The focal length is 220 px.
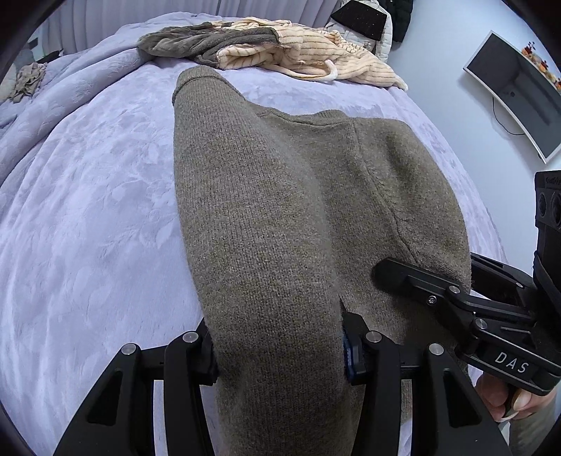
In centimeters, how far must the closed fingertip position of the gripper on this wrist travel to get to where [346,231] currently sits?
5.8

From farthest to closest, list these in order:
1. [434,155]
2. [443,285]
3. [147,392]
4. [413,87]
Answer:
[413,87]
[434,155]
[443,285]
[147,392]

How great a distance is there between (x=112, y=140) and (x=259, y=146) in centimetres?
28.0

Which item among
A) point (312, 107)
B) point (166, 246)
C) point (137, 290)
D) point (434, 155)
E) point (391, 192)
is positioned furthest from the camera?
point (434, 155)

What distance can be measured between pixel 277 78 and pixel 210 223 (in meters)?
0.43

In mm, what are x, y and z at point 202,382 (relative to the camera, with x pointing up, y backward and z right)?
(-51, -61, -28)

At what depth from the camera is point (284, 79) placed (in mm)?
366

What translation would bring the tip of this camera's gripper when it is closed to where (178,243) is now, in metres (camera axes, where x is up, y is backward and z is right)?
(0.031, -0.066, -0.101)

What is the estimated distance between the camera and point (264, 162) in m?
0.10

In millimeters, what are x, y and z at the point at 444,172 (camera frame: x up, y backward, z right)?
(155, -378, 373)

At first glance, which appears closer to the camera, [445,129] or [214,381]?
[214,381]

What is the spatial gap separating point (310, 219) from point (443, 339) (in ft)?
0.36

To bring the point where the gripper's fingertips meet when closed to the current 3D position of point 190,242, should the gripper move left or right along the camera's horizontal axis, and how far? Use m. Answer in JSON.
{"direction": "left", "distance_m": 0.039}

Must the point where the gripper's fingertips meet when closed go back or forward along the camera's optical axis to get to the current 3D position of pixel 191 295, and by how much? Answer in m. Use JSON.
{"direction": "forward", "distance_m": 0.049}

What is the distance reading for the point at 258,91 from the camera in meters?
0.31

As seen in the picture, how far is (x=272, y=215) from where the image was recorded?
8.4cm

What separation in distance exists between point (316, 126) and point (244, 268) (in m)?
0.15

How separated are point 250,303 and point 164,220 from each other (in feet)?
0.58

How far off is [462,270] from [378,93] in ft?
2.06

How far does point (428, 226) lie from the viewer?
0.11 meters

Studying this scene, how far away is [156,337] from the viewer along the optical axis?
15.3cm

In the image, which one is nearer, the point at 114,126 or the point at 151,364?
the point at 151,364

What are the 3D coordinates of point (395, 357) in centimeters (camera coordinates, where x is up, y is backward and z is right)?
(-4.2, -6.1, 4.0)

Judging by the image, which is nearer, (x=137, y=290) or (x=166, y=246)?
(x=137, y=290)

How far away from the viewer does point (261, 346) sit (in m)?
0.07

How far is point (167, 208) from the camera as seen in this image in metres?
0.21

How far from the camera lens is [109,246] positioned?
0.17m
